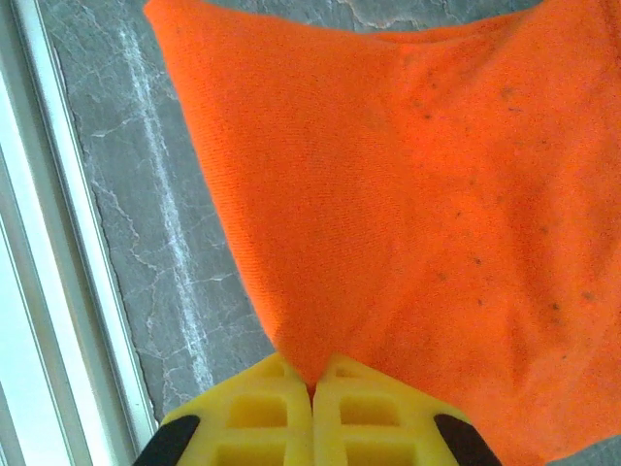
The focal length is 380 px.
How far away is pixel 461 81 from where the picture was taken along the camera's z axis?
147 millimetres

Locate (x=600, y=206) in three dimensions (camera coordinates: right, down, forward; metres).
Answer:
(0.113, -0.009, 0.149)

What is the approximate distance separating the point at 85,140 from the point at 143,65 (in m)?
0.039

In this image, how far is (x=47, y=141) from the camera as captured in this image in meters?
0.155

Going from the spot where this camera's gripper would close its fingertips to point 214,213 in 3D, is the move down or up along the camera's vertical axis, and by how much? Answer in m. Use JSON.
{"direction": "up", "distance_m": 0.042}

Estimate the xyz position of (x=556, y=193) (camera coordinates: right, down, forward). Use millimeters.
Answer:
(97, -14, 150)

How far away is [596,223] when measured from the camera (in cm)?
15.0

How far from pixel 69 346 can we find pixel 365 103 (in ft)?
0.513

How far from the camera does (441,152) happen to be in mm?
150

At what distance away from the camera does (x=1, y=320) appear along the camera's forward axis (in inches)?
6.26

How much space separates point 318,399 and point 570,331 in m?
0.134

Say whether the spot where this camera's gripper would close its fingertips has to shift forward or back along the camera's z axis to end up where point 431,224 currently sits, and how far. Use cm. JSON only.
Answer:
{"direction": "forward", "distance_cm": 5.7}

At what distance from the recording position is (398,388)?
2.87 inches

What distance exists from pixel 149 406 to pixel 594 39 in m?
0.237

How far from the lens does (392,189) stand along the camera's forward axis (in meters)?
0.135

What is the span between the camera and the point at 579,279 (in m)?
0.151

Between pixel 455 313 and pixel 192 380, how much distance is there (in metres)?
0.118

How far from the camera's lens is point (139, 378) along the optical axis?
166 millimetres

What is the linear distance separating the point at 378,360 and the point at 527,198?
3.48 inches

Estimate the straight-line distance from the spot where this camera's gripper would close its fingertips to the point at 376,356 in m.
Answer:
0.061

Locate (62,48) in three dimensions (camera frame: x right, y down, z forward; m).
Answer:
(-0.102, -0.074, 0.152)

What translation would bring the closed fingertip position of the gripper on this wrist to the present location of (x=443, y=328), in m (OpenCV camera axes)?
(0.052, 0.005, 0.061)
